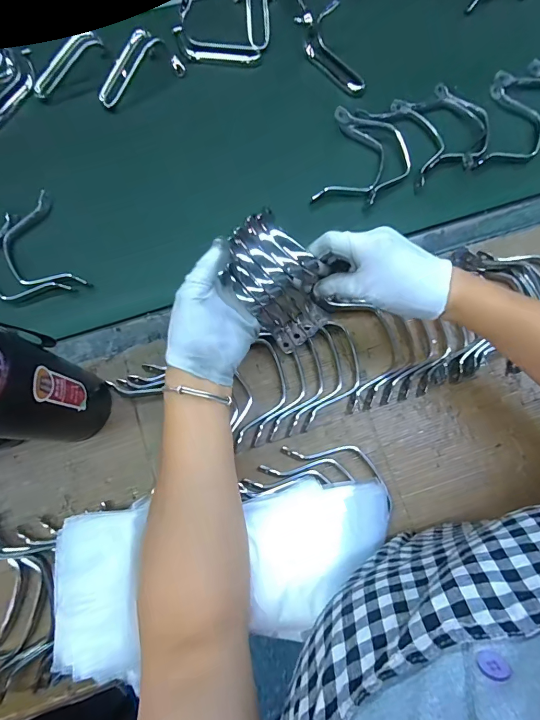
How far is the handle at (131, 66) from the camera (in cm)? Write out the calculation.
Edge pixels: (151, 34), (100, 102)
Physical size ~ 11.9 cm
Size in the image = sqrt((151 - 100)**2 + (102 - 34)**2) = 85 px
Focal length ~ 390 px
Depth = focal length * physical size / size in the image = 390 * 11.9 / 85 = 54.6 cm
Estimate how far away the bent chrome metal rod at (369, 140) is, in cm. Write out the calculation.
Edge pixels: (341, 106), (313, 204)
Physical size ~ 13.2 cm
Size in the image = sqrt((341 - 313)**2 + (204 - 106)**2) = 102 px
Depth = focal length * physical size / size in the image = 390 * 13.2 / 102 = 50.5 cm
